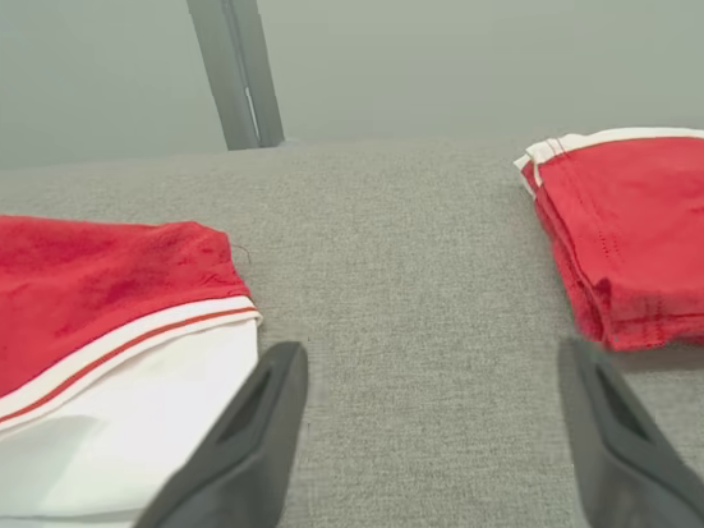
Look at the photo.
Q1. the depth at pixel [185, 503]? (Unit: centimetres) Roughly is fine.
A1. 8 cm

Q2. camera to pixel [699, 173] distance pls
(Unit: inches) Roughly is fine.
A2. 11 in

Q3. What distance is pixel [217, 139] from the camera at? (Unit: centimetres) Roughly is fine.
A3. 77 cm

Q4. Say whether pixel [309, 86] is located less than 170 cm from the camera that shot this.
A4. yes

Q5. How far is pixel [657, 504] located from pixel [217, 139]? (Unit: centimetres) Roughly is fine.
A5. 75 cm

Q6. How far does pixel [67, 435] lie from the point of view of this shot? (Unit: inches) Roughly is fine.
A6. 9 in

